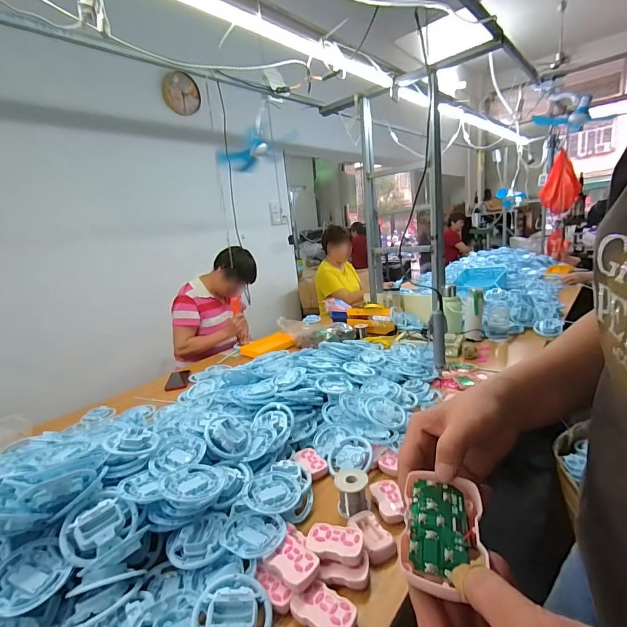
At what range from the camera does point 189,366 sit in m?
1.66

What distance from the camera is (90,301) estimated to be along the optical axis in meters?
1.87

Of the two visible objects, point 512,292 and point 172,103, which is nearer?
point 512,292

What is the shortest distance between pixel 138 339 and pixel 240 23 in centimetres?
173.0

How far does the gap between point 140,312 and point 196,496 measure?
6.120 feet

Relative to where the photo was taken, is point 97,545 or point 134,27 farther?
point 134,27

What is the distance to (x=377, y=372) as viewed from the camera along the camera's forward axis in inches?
45.93

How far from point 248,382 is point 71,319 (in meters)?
1.22

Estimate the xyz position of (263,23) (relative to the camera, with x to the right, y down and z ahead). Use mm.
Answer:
(-139, -804, 987)

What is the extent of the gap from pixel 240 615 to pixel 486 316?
1.34 m

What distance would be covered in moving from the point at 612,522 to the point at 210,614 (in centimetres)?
47.2

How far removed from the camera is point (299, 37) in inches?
42.57

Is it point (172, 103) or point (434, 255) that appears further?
point (172, 103)

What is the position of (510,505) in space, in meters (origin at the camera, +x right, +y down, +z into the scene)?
(0.673, 0.655, 1.219)

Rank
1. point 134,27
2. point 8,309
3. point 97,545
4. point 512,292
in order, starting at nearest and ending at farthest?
point 97,545 → point 134,27 → point 8,309 → point 512,292

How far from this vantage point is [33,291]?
153.7 cm

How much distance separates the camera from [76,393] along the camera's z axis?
1.78 meters

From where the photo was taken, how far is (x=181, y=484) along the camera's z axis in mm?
608

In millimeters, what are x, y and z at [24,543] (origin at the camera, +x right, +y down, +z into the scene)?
(-446, 355, 551)

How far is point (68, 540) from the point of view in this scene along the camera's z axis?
538 millimetres

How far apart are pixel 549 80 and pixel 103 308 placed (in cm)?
256.7

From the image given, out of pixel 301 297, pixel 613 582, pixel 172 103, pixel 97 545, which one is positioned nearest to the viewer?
pixel 613 582

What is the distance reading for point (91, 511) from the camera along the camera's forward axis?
557 millimetres
